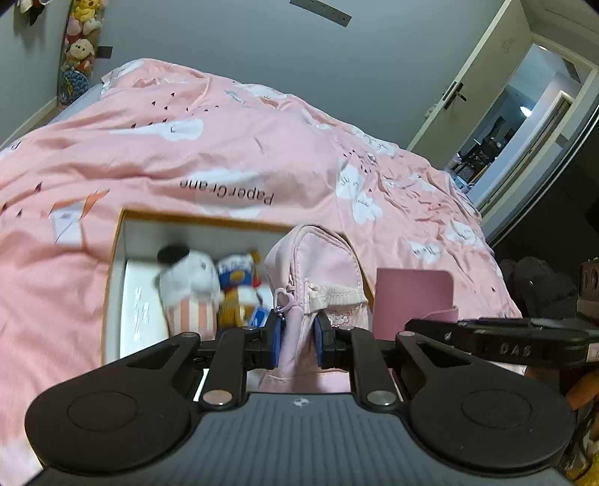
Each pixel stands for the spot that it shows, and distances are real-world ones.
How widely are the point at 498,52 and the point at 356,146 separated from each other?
174.3cm

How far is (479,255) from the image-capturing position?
70.3 cm

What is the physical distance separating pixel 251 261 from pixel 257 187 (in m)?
0.18

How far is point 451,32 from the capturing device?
1.32m

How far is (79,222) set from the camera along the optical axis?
0.898 ft

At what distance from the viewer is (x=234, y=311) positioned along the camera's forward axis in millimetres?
303

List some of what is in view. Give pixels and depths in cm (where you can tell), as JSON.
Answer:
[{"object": "rumpled pink duvet", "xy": [243, 150], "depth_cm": 50.2}, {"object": "open box", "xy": [122, 239]}, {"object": "open door", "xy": [486, 90], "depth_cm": 159.2}, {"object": "small pink backpack", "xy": [318, 269], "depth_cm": 16.1}]

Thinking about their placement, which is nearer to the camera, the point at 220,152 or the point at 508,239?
the point at 220,152

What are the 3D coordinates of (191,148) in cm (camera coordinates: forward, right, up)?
(47.5, -20.6, 18.9)

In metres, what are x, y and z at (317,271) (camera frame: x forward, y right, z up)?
(0.160, 0.010, -0.013)

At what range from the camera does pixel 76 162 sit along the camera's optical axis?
31.0 centimetres

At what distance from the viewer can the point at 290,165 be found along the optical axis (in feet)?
1.68

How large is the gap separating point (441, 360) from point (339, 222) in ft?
1.53

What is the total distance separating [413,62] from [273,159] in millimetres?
1793

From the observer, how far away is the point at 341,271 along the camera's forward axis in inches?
6.76

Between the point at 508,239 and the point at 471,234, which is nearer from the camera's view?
the point at 471,234

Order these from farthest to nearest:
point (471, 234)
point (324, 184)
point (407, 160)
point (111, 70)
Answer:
point (111, 70), point (407, 160), point (471, 234), point (324, 184)

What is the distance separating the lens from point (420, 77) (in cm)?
162.7
